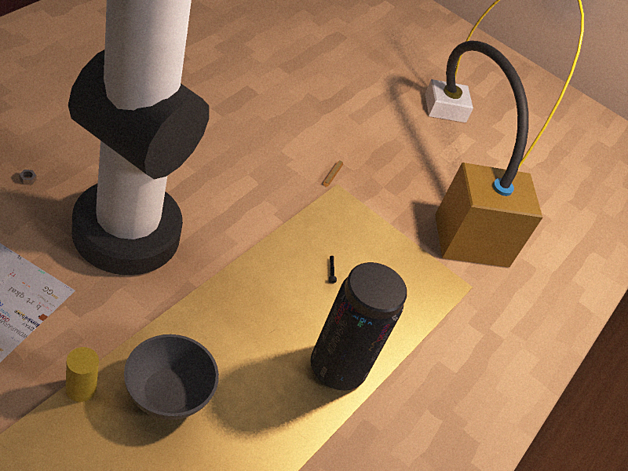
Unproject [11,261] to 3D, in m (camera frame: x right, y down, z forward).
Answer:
(-0.320, 0.028, 0.875)

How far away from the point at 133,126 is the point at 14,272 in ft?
0.769

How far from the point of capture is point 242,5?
1.278 meters

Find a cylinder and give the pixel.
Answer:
[82,374]

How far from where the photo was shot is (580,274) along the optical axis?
1.071m

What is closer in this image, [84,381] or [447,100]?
[84,381]

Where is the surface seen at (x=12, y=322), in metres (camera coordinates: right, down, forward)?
(-0.302, 0.087, 0.829)

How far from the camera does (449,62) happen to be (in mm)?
1141

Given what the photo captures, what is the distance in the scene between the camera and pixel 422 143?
3.828ft

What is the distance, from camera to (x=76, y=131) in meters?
1.021

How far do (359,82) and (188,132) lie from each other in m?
0.484

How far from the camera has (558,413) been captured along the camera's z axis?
6.593 feet

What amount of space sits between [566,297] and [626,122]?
42.5 centimetres

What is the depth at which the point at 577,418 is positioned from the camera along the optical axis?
201.2 cm

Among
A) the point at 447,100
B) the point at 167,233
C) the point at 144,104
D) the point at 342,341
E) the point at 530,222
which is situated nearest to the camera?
the point at 144,104

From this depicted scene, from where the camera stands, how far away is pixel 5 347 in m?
0.810

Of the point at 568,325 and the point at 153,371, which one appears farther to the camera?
the point at 568,325

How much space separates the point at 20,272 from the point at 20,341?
0.087 metres
